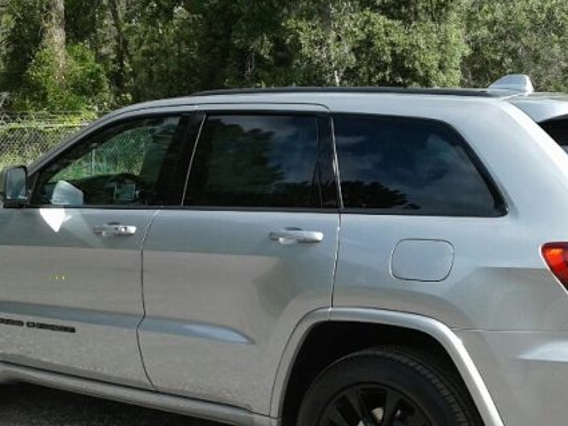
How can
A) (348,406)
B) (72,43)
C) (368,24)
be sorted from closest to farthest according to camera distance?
(348,406) < (368,24) < (72,43)

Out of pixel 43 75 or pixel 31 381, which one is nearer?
pixel 31 381

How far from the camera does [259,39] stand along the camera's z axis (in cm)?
2773

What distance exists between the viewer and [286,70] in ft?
88.2

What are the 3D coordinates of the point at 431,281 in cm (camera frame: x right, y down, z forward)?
(55, 25, 354)

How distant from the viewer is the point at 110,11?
3348 cm

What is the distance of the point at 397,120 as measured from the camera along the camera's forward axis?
154 inches

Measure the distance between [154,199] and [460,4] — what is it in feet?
72.9

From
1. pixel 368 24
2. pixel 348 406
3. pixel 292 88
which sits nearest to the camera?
pixel 348 406

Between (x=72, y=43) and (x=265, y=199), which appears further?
(x=72, y=43)

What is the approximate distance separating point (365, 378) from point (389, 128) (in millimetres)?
1023

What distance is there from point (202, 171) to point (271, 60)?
23648 millimetres

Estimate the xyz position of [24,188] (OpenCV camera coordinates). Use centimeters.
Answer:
(-132, -12, 492)

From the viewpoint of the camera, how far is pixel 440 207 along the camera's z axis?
366cm

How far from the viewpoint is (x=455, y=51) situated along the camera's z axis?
995 inches

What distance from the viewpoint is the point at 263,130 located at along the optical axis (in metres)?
4.29

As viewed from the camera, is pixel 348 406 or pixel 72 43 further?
pixel 72 43

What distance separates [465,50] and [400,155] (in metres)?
23.0

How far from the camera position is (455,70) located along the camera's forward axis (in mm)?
25624

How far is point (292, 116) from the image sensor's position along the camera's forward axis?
13.8 feet

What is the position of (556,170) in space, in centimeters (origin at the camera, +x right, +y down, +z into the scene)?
(102, -16, 352)

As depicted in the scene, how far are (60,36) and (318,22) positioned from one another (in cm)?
712

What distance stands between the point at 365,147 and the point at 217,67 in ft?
89.5
